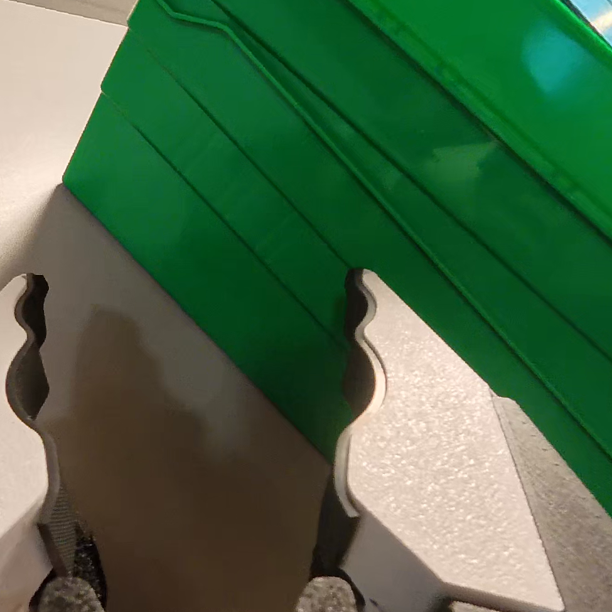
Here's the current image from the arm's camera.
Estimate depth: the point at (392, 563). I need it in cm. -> Depth: 6.8 centimeters.
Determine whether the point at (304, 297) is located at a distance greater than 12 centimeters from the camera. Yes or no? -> Yes.
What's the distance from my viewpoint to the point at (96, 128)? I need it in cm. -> 19.0 centimeters or so.
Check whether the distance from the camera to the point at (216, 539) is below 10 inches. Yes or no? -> Yes.
